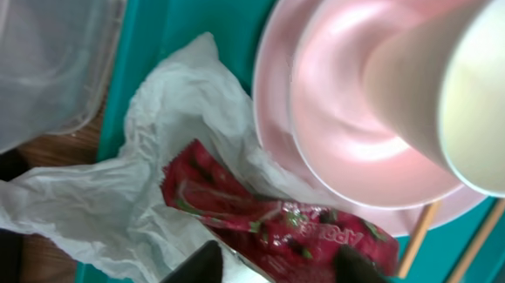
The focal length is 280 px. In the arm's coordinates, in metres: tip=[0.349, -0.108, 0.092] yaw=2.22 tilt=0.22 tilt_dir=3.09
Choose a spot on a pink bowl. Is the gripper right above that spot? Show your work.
Pink bowl: pixel (350, 136)
Spot straight below the gripper: (260, 179)
Offset right in the image ≈ 0.060 m
Offset up in the image ≈ 0.020 m
Image right, in the arm's axes = (cos(yaw), sin(yaw)) = (cos(2.22), sin(2.22)) = (-0.605, 0.797)
Image up, in the arm's axes = (-sin(yaw), cos(yaw)) = (-0.797, -0.605)
Move = offset right × image right + offset up × image up = 0.060 × (-0.605, 0.797) + 0.020 × (-0.797, -0.605) = (-0.052, 0.036) m
New position = tip + move = (0.349, -0.108) + (-0.052, 0.036) = (0.297, -0.072) m
Length of the move = √((-0.052)² + 0.036²) = 0.063 m
Lined up (within 0.02 m)? 0.063 ≥ 0.02, so no
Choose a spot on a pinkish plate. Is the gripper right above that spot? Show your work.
Pinkish plate: pixel (268, 93)
Spot straight below the gripper: (260, 179)
Offset right in the image ≈ 0.005 m
Offset up in the image ≈ 0.048 m
Image right, in the arm's axes = (cos(yaw), sin(yaw)) = (cos(2.22), sin(2.22)) = (-0.605, 0.797)
Image up, in the arm's axes = (-sin(yaw), cos(yaw)) = (-0.797, -0.605)
Move = offset right × image right + offset up × image up = 0.005 × (-0.605, 0.797) + 0.048 × (-0.797, -0.605) = (-0.041, -0.025) m
New position = tip + move = (0.349, -0.108) + (-0.041, -0.025) = (0.308, -0.133) m
Length of the move = √((-0.041)² + (-0.025)²) = 0.048 m
Lined up (within 0.02 m)? 0.048 ≥ 0.02, so no
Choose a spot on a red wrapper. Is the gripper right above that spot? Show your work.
Red wrapper: pixel (279, 225)
Spot straight below the gripper: (260, 179)
Offset right in the image ≈ 0.007 m
Offset up in the image ≈ -0.015 m
Image right, in the arm's axes = (cos(yaw), sin(yaw)) = (cos(2.22), sin(2.22)) = (-0.605, 0.797)
Image up, in the arm's axes = (-sin(yaw), cos(yaw)) = (-0.797, -0.605)
Move = offset right × image right + offset up × image up = 0.007 × (-0.605, 0.797) + (-0.015) × (-0.797, -0.605) = (0.008, 0.015) m
New position = tip + move = (0.349, -0.108) + (0.008, 0.015) = (0.357, -0.093) m
Length of the move = √(0.008² + 0.015²) = 0.017 m
Lined up (within 0.02 m)? 0.017 < 0.02, so yes
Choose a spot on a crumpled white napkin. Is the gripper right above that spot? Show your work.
Crumpled white napkin: pixel (166, 128)
Spot straight below the gripper: (260, 179)
Offset right in the image ≈ -0.052 m
Offset up in the image ≈ 0.028 m
Image right, in the arm's axes = (cos(yaw), sin(yaw)) = (cos(2.22), sin(2.22)) = (-0.605, 0.797)
Image up, in the arm's axes = (-sin(yaw), cos(yaw)) = (-0.797, -0.605)
Move = offset right × image right + offset up × image up = -0.052 × (-0.605, 0.797) + 0.028 × (-0.797, -0.605) = (0.009, -0.058) m
New position = tip + move = (0.349, -0.108) + (0.009, -0.058) = (0.358, -0.166) m
Length of the move = √(0.009² + (-0.058)²) = 0.059 m
Lined up (within 0.02 m)? 0.059 ≥ 0.02, so no
